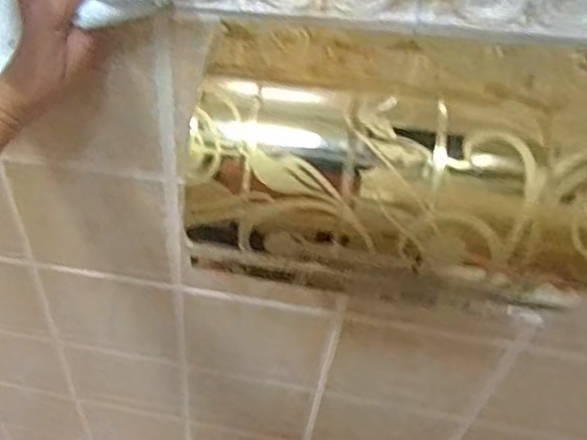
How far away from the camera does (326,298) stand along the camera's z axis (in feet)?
1.905

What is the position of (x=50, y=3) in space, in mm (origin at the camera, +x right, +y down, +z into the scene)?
(-142, -127, 342)

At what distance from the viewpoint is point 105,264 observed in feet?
1.911

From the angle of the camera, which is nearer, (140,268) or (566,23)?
(566,23)

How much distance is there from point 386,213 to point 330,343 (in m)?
0.327

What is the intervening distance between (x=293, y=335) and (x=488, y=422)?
226 millimetres

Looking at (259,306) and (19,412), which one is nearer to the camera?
(259,306)

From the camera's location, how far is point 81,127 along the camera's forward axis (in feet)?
1.460

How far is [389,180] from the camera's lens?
32.3cm

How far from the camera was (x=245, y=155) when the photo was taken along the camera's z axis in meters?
0.319

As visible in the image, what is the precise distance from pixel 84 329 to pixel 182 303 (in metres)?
0.143

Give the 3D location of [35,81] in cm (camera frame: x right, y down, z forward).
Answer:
(-16.0, -8.7, 36.4)

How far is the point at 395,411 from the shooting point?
28.30 inches

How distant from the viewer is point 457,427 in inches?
28.33

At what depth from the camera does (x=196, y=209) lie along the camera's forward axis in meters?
0.330

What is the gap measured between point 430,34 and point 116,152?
0.772 ft

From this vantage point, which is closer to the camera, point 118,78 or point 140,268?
point 118,78

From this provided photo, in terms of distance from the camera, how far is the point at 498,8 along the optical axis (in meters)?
0.366

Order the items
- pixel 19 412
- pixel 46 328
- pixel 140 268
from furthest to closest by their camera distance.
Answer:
pixel 19 412
pixel 46 328
pixel 140 268

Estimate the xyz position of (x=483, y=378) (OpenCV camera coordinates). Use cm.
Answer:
(16.8, 14.3, 64.2)

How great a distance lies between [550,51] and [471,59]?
0.133 feet

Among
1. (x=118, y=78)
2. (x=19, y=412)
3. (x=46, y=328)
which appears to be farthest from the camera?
(x=19, y=412)

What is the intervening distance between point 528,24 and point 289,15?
0.130 metres
